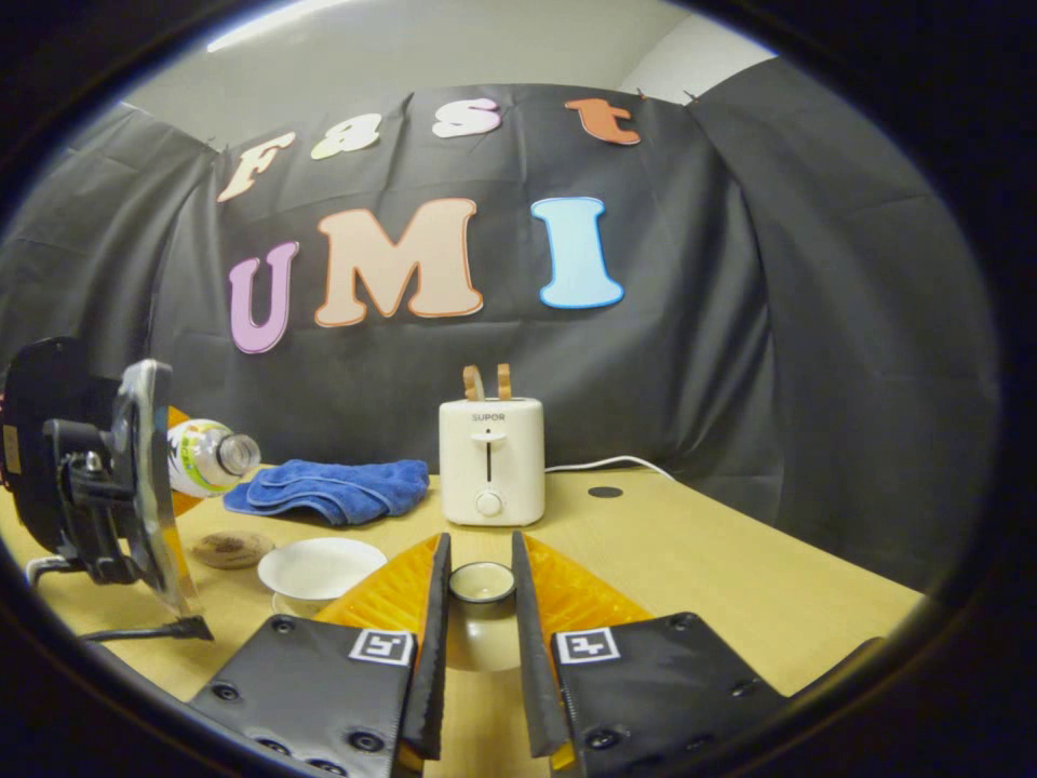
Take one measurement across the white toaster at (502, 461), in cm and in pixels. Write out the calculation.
Actual size ≈ 13.3 cm
Edges: (439, 463), (543, 461)
Size in pixels = √((543 − 439)² + (463 − 461)²) = 104 px
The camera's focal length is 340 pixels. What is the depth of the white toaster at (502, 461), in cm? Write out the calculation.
Distance from the camera = focal length × actual size ÷ size in pixels = 340 × 13.3 ÷ 104 = 43.5 cm
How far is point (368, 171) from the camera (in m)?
0.749
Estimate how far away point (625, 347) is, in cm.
68.4
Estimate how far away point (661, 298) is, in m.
0.661
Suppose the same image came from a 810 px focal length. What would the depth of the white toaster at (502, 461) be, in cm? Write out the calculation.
Distance from the camera = focal length × actual size ÷ size in pixels = 810 × 13.3 ÷ 104 = 103.6 cm
